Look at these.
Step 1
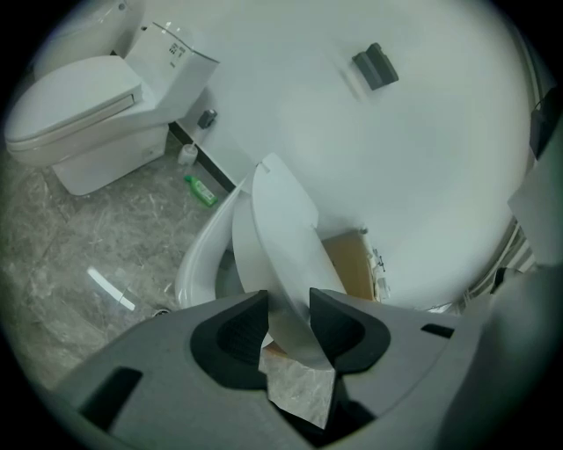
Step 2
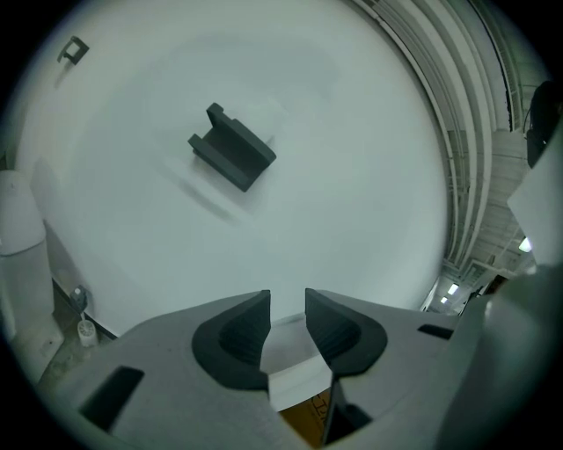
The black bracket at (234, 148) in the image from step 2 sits 25 cm from the camera.
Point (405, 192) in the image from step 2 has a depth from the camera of 56 cm.
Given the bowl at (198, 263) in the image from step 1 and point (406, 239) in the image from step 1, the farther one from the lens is point (406, 239) in the image from step 1.
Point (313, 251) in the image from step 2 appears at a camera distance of 44 cm.
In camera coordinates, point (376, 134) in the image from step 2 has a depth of 41 cm.
